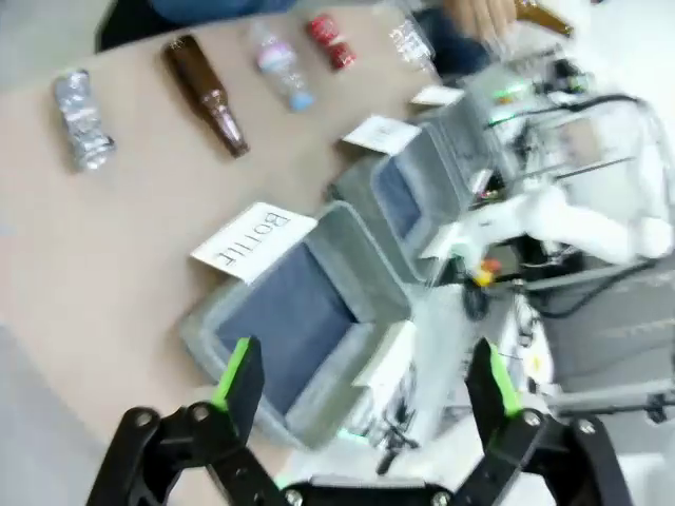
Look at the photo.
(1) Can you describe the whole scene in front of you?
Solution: Your black gripper with green strips is over a tan table that holds grey bins with paper signs, the nearest one reading 'BOTTLE'. Beyond the bins lie a crumpled silvery object, a brown bottle, a clear plastic bottle and a crumpled red can, and a person is at the far edge of the table. On the right there is a white robot arm among cables and other equipment.
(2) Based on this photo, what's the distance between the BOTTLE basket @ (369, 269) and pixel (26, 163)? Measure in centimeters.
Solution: Close to 48.3 cm.
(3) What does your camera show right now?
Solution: Your camera shows a tabletop with bottles, a red can and a crumpled silvery item lying near grey bins with paper labels, with your gripper at the bottom edge.
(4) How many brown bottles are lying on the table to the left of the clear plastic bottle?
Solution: There is one brown bottle lying there.
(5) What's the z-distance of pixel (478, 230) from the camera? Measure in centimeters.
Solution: The depth is 107.4 cm.
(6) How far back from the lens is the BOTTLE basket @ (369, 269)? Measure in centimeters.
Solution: The BOTTLE basket @ (369, 269) sits about 57.4 cm away.
